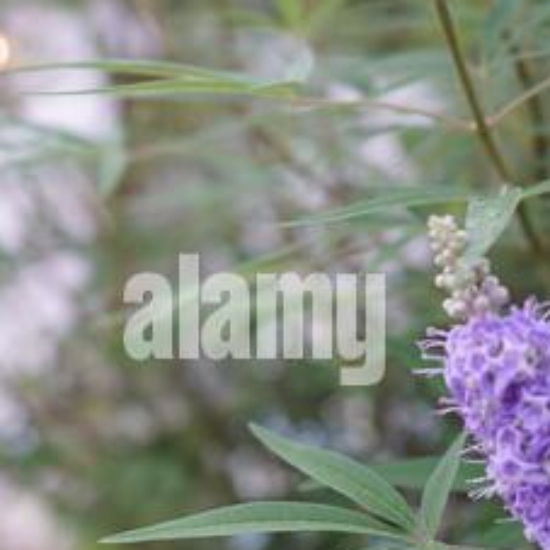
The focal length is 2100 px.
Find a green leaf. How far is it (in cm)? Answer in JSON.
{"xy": [260, 522], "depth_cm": 56.1}
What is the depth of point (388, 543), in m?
0.572
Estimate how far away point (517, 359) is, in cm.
53.0
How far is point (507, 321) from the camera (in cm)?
54.1
